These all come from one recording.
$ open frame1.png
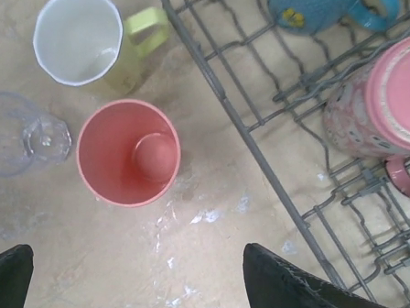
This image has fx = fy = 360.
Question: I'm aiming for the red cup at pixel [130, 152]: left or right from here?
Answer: left

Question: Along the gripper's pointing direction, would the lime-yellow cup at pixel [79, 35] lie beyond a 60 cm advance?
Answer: no

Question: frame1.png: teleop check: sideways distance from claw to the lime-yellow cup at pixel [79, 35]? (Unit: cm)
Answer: left 6.7 cm

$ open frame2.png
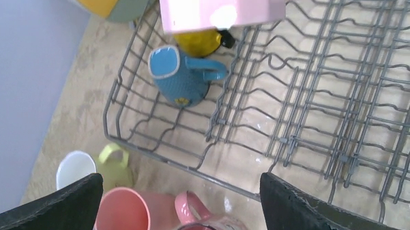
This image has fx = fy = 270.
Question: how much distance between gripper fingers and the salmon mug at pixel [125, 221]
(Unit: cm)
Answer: 29.4 cm

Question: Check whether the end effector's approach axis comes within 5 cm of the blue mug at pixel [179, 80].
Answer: no

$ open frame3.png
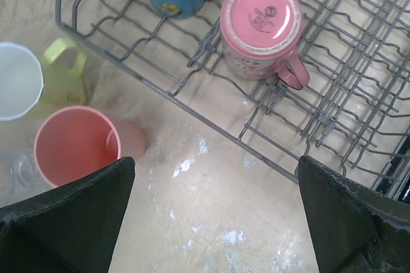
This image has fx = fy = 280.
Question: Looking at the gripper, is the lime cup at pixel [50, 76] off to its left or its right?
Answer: left

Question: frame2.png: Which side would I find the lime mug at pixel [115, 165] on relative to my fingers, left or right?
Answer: left

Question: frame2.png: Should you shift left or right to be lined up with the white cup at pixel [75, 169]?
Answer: left

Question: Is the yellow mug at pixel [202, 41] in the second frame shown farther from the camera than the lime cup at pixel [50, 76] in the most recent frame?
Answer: yes

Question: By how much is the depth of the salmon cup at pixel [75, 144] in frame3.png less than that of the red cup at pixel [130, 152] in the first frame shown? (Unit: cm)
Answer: 8.2 cm

